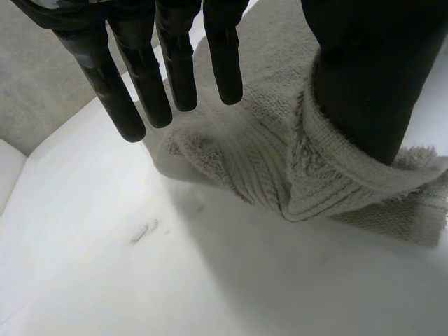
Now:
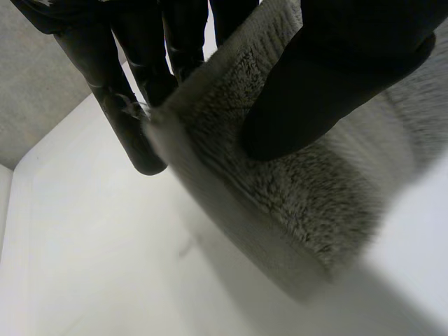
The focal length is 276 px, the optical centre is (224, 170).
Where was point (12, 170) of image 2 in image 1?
[26, 157]
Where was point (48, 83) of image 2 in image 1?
[67, 74]
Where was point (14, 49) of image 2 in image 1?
[37, 39]
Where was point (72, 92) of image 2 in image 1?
[89, 85]
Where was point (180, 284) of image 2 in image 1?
[123, 273]
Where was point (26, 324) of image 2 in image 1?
out of view
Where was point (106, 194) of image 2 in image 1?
[89, 178]
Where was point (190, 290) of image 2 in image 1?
[130, 281]
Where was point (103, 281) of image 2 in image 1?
[59, 264]
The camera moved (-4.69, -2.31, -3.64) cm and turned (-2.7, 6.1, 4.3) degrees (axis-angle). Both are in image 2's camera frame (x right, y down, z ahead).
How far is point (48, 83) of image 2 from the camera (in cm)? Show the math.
Same point in image 1: (67, 74)
Lens distortion: small
Corrected for the turn = (67, 74) rotated by (2.7, -6.1, -4.3) degrees = (14, 66)
Parallax in x = 14 − 48 = -34 px
Pixels from centre = 14 − 224 = -210 px
Depth = (focal length × move right − pixels from centre × move ahead) ÷ parallax = (276 × (-4.69) − (-210) × (-3.64)) ÷ (-34) = (-1294.44 − 764.4) ÷ (-34) = -2058.84 ÷ (-34) = 60.6 cm
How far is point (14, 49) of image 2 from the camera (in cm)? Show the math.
Same point in image 1: (37, 39)
Lens distortion: small
Corrected for the turn = (37, 39) rotated by (2.7, -6.1, -4.3) degrees = (-26, 28)
Parallax in x = -26 − 14 = -40 px
Pixels from centre = -26 − 224 = -250 px
Depth = (focal length × move right − pixels from centre × move ahead) ÷ parallax = (276 × (-4.69) − (-250) × (-3.64)) ÷ (-40) = (-1294.44 − 910) ÷ (-40) = -2204.44 ÷ (-40) = 55.1 cm
